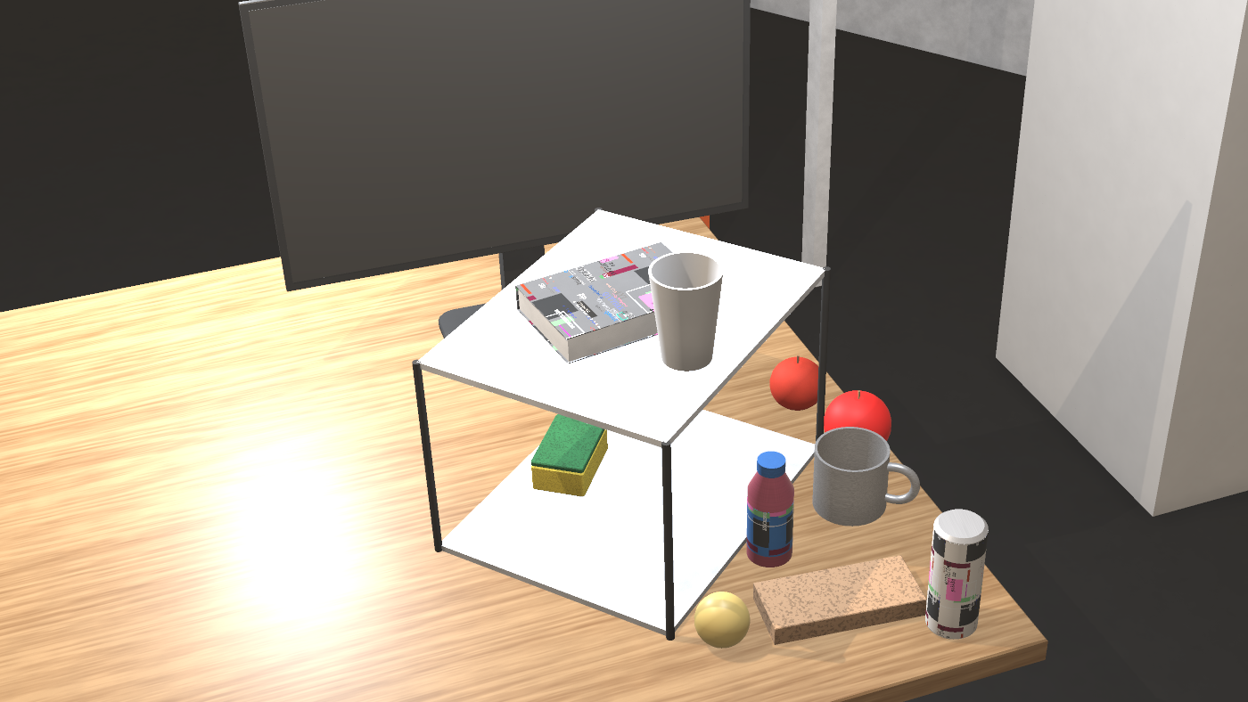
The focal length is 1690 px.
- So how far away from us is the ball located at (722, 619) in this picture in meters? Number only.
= 1.69
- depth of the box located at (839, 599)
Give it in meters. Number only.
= 1.75
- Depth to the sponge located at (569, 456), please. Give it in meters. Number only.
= 1.92
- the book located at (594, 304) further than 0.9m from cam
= Yep
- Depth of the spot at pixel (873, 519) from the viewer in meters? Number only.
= 1.88
